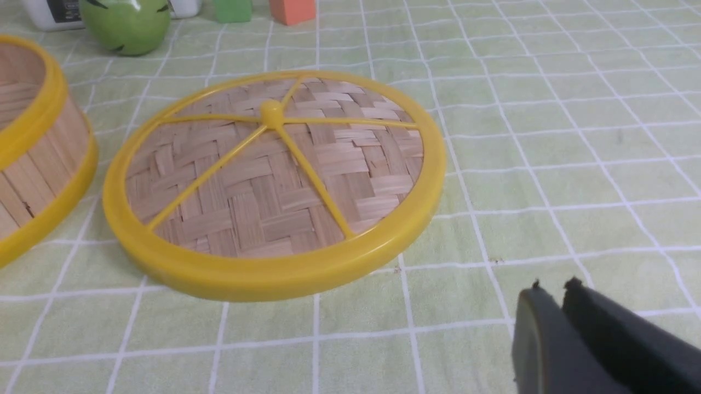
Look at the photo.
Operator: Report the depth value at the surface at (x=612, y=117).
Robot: 38.7 cm.
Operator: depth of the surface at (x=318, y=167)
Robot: 30.9 cm.
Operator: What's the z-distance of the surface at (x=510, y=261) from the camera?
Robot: 28.7 cm.
